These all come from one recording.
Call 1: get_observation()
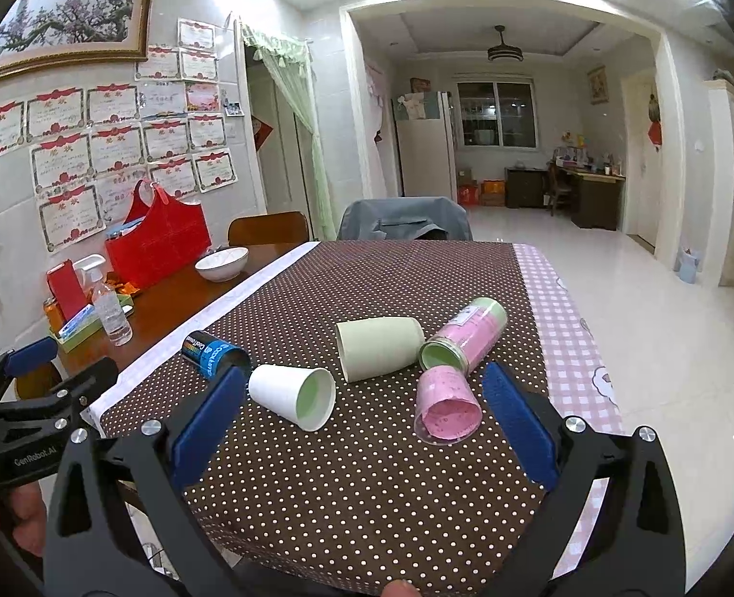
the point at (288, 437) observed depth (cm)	30.9
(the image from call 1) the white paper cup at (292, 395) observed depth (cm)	28.7
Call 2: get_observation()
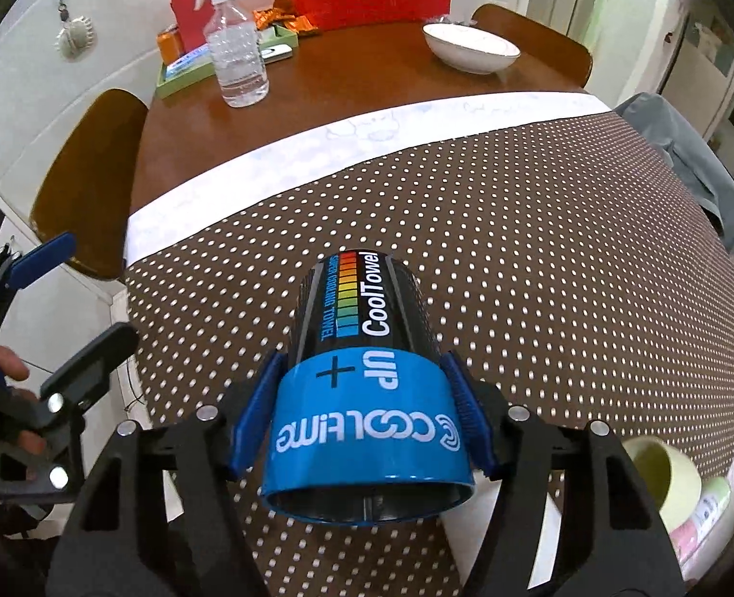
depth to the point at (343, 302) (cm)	10.4
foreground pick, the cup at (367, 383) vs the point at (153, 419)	cup at (367, 383)
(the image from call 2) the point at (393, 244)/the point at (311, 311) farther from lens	point at (393, 244)
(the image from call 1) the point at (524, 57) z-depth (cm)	304.0
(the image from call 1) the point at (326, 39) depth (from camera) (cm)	186.1
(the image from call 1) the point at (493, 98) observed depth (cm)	382.6
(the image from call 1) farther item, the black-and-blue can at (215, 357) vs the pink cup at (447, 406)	black-and-blue can
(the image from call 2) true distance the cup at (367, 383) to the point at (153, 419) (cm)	18.4
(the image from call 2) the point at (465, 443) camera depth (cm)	7.7
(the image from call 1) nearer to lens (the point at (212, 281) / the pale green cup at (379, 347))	pale green cup at (379, 347)
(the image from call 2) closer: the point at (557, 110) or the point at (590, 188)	point at (590, 188)
